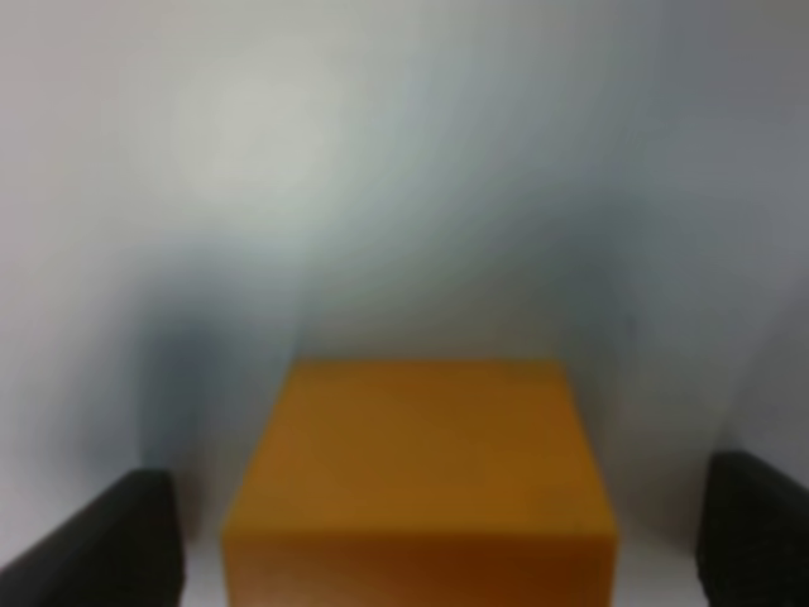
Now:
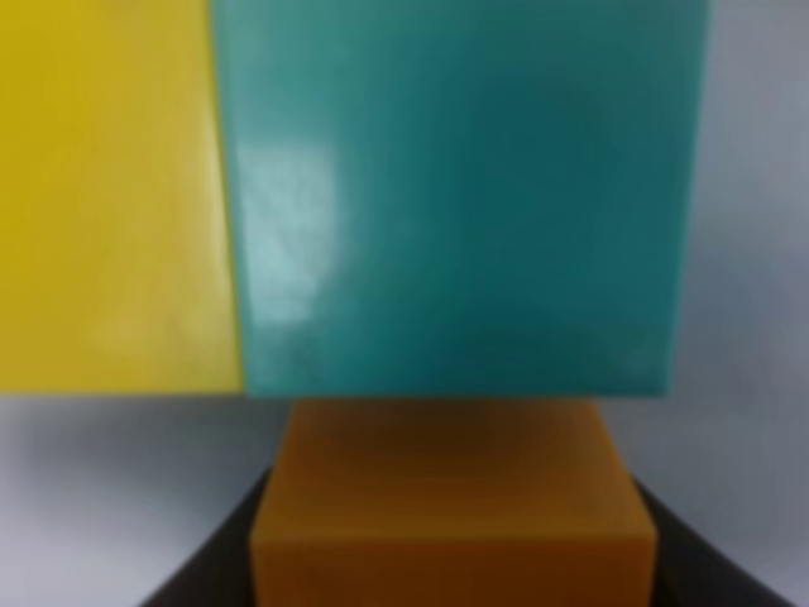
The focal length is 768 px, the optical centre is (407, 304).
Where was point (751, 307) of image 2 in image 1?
out of view
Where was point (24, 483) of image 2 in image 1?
out of view
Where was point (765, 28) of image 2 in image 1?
out of view
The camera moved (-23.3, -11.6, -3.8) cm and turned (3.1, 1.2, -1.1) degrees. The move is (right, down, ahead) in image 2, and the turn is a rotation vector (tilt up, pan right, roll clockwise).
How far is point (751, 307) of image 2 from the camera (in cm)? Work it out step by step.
Same point in image 1: out of view, so can't triangulate
Depth by eye ≈ 12.8 cm
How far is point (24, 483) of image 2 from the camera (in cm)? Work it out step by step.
Same point in image 1: out of view, so can't triangulate
Depth by eye ≈ 14.3 cm
